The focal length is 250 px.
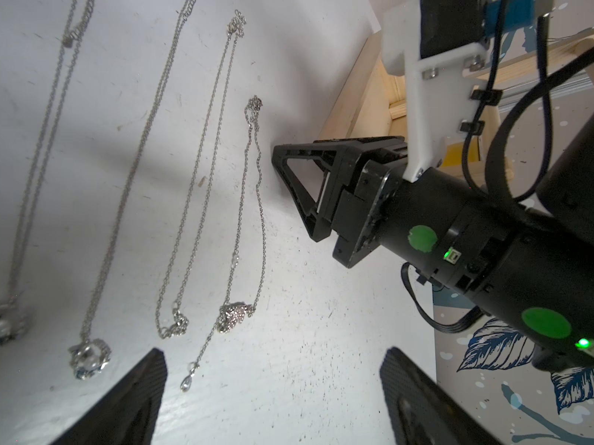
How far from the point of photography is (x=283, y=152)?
7.68 inches

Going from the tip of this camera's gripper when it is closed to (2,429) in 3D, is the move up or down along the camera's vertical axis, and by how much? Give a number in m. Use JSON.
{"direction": "down", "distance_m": 0.023}

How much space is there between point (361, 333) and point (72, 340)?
30.0 centimetres

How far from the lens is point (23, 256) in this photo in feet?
0.293

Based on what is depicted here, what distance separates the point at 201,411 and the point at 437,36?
0.231m

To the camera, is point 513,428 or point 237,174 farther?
point 513,428

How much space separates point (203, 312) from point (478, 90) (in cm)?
19.2

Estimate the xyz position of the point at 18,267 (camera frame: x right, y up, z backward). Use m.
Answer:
(-0.109, -0.017, -0.088)

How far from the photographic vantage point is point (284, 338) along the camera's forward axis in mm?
210

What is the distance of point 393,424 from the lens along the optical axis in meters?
0.092

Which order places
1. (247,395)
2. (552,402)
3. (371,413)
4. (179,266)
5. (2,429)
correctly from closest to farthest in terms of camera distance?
(2,429)
(179,266)
(247,395)
(371,413)
(552,402)

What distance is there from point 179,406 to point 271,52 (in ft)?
0.852

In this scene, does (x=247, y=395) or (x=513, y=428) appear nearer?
(x=247, y=395)

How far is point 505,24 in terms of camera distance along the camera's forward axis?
12.9 cm

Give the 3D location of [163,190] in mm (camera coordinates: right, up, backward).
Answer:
(-76, 18, -136)

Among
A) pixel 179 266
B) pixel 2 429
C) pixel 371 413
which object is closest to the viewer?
pixel 2 429

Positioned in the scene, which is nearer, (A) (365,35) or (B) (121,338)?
(B) (121,338)

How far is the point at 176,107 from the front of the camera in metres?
0.145

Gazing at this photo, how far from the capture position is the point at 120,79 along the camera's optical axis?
0.397 feet

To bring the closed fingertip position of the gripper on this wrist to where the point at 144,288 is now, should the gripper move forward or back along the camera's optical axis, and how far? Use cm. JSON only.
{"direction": "forward", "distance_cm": 2.9}

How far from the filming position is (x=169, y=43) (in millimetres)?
144

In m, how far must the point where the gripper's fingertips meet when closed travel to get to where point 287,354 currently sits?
0.128

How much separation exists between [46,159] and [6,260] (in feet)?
0.134

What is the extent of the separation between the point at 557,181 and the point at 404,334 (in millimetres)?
410

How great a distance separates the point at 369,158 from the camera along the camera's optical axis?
0.150m

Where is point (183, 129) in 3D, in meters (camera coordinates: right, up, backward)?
(-0.071, 0.054, -0.148)

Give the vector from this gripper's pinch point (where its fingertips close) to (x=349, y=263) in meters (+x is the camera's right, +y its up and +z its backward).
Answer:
(0.042, 0.025, -0.067)
